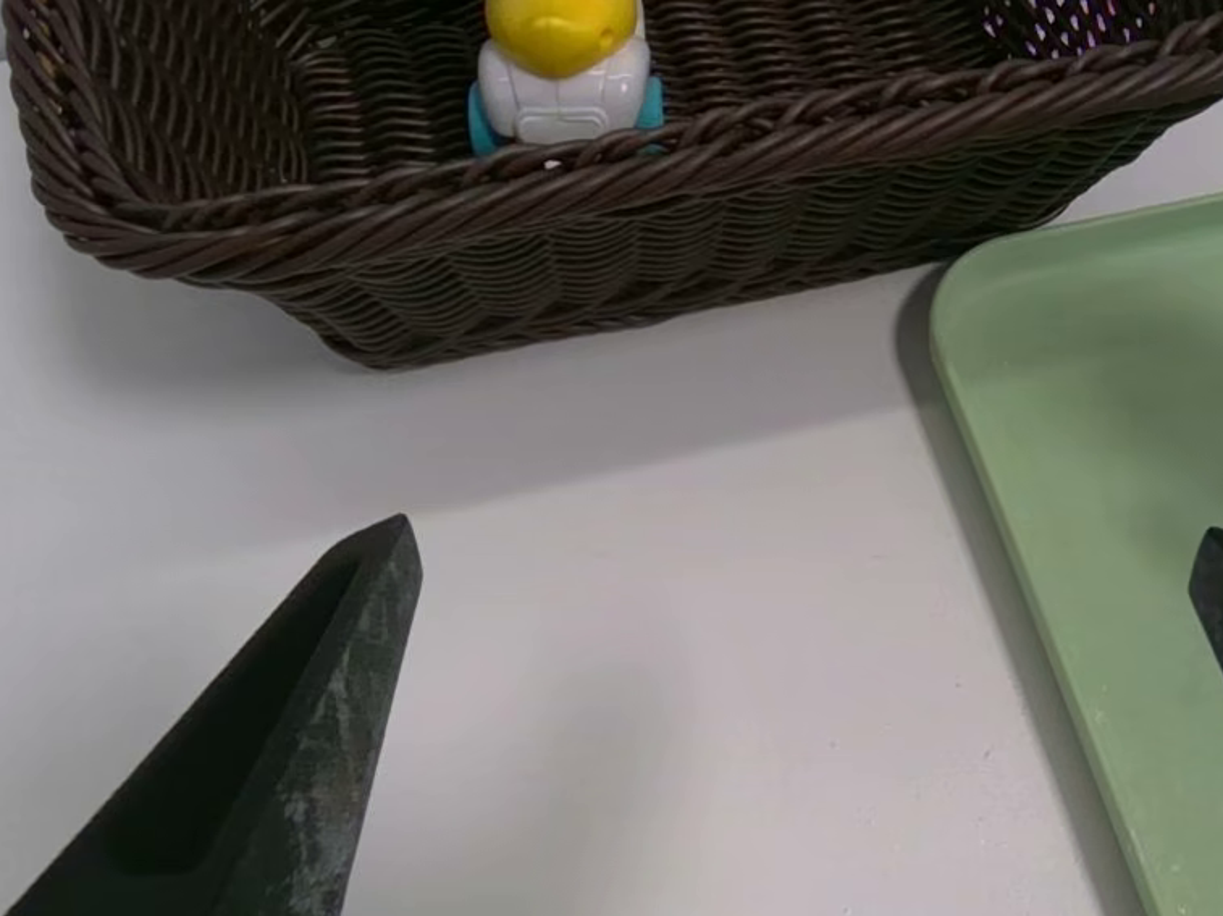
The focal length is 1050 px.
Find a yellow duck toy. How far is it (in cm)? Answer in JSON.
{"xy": [569, 86], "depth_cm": 29.0}
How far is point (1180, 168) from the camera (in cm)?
34.4
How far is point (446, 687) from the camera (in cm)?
27.5
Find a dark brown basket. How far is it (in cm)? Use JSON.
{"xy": [252, 163], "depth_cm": 29.5}
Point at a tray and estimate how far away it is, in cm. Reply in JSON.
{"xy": [1180, 344], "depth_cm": 31.2}
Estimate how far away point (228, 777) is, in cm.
8.1
